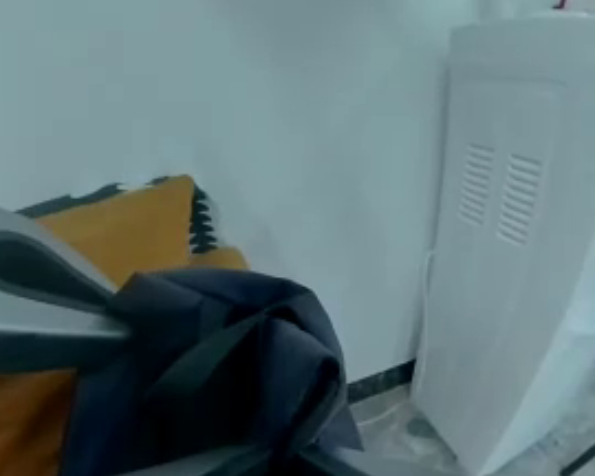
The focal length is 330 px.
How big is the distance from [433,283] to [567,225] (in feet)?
1.021

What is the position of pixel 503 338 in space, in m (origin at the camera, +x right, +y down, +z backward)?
(0.335, 0.156, -0.472)

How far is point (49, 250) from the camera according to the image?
15.9 cm

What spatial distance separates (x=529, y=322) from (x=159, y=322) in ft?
1.634

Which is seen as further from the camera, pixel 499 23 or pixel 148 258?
pixel 499 23

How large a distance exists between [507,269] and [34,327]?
1.787 ft

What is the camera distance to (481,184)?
47.4cm

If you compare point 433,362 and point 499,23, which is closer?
point 499,23

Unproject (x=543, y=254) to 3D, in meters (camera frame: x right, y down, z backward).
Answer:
(0.329, 0.015, -0.389)

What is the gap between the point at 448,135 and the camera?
20.35 inches

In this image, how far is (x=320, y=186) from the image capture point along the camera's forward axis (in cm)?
53.2

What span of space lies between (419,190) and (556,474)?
29.45 inches

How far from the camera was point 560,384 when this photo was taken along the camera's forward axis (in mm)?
483

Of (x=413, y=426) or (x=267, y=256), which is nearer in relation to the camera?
(x=267, y=256)

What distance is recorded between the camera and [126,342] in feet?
0.491

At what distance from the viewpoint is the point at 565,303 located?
0.364 metres

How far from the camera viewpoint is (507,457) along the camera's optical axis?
0.576m
